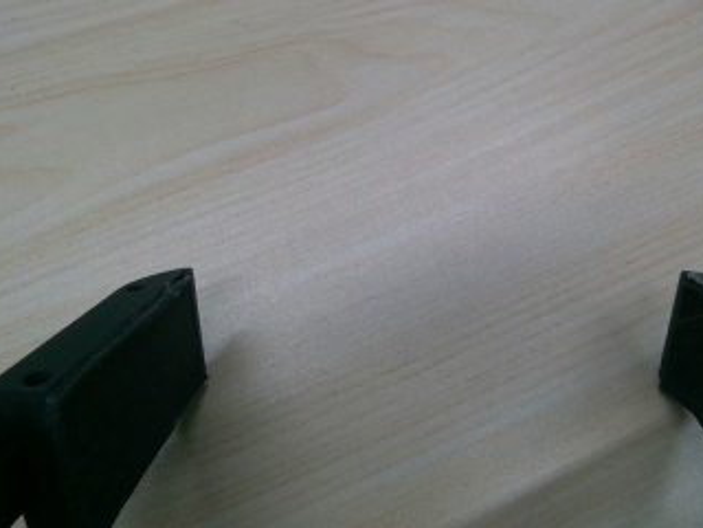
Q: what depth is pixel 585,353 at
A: around 0.096 m
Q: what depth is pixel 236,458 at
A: around 0.094 m
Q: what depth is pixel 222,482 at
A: around 0.093 m
